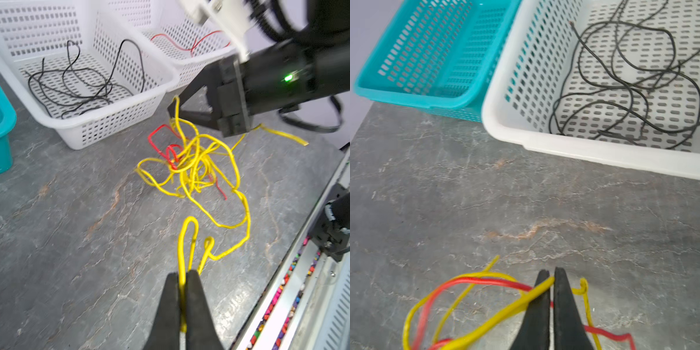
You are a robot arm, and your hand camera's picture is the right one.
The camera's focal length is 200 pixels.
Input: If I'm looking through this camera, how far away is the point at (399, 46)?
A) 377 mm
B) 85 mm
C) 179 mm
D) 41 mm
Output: A
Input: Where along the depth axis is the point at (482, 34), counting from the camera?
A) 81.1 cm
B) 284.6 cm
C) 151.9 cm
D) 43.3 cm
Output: D
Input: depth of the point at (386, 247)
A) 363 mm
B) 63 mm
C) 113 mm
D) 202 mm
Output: A
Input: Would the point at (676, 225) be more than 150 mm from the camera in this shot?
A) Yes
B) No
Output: A
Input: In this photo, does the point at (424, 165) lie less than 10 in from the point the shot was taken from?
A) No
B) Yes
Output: A
